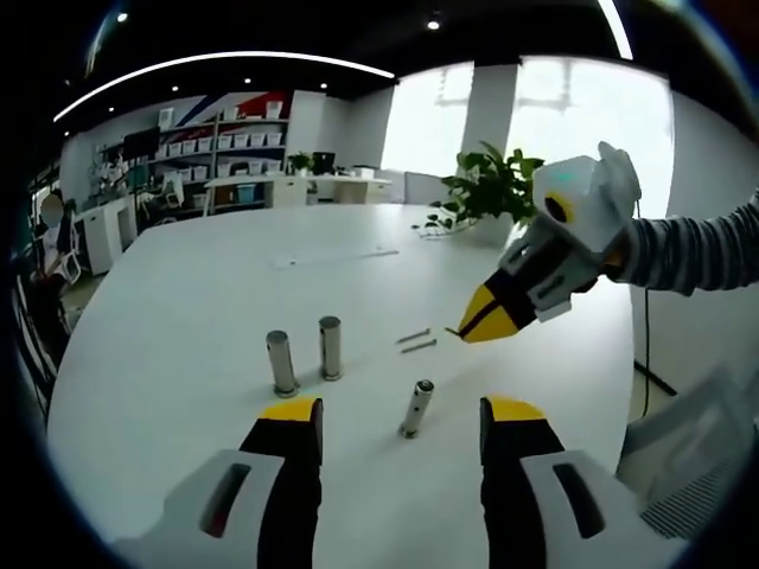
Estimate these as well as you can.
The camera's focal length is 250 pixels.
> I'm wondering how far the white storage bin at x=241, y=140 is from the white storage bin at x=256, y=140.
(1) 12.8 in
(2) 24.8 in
1
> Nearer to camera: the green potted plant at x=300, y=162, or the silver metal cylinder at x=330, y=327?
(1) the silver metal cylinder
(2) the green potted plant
1
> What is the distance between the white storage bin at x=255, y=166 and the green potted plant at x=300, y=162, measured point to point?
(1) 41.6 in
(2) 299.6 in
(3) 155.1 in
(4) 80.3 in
4
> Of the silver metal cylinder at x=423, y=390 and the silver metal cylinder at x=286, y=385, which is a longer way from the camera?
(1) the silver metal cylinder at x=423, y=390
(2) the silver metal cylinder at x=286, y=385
2
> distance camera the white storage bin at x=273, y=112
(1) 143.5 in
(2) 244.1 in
1
